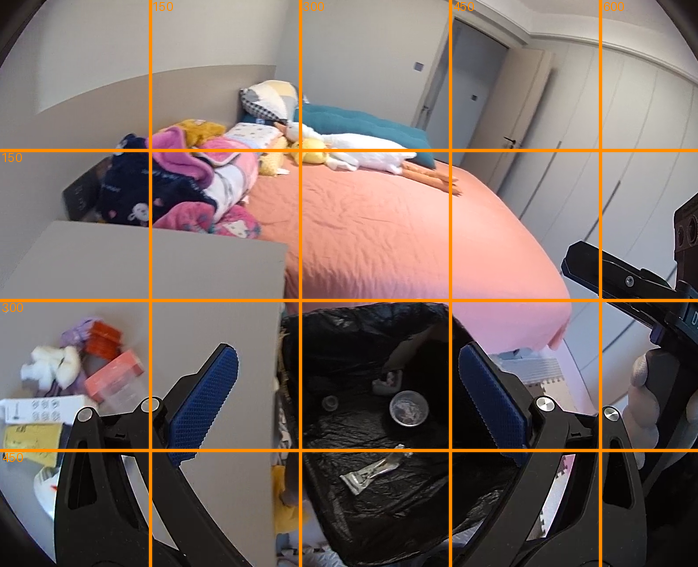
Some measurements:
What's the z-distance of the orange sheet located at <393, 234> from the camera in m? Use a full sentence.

Measured from the camera, the orange sheet located at <393, 234> is 1.028 m away.

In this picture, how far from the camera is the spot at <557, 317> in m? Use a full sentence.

The distance from the camera to the spot at <557, 317> is 1.095 m.

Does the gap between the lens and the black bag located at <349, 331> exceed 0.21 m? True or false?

True.

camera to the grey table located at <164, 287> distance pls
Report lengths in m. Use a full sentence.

Along the camera's viewing axis, the grey table located at <164, 287> is 0.271 m out.

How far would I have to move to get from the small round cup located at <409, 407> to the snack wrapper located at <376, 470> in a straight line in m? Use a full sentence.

The small round cup located at <409, 407> and the snack wrapper located at <376, 470> are 0.156 m apart.

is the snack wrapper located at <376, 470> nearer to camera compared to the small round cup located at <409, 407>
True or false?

True.

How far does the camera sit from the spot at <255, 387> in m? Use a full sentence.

Relative to the camera, the spot at <255, 387> sits at a depth of 0.228 m.

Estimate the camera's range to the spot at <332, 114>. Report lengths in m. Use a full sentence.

Measured from the camera, the spot at <332, 114> is 1.609 m away.

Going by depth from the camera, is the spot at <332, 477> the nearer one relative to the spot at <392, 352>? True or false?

True.

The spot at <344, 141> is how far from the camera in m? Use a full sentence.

The estimated depth of the spot at <344, 141> from the camera is 1.384 m.

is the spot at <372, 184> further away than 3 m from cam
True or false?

False.

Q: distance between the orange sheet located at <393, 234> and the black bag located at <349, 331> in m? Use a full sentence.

Measured in 3D, the distance from the orange sheet located at <393, 234> to the black bag located at <349, 331> is 0.656 m.

